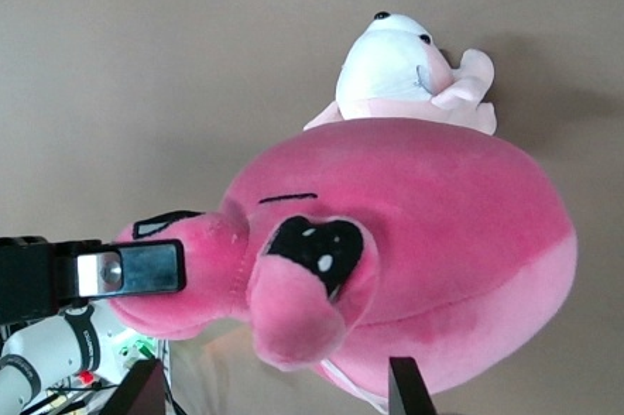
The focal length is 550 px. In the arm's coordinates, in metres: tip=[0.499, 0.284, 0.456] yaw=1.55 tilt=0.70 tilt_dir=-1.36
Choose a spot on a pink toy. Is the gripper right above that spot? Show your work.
Pink toy: at (374, 240)
Where the gripper would land: (333, 337)
Error right in the picture ≈ -0.005 m (measured parallel to the ground, though from here the point appears right of the landing spot)
Error up in the picture ≈ 0.025 m
Picture right, in the arm's axes = (cos(yaw), sin(yaw)) = (cos(1.55), sin(1.55)) = (0.021, 1.000)
Picture up, in the arm's axes = (-sin(yaw), cos(yaw)) = (-1.000, 0.021)
Move = error right × picture right + error up × picture up = -0.005 × (0.021, 1.000) + 0.025 × (-1.000, 0.021) = (-0.025, -0.004) m
Target = tip + move = (0.499, 0.284) + (-0.025, -0.004) = (0.474, 0.280) m
Distance to move = √((-0.025)² + (-0.004)²) = 0.025 m
Lined up (within 0.02 m)? 0.025 ≥ 0.02, so no
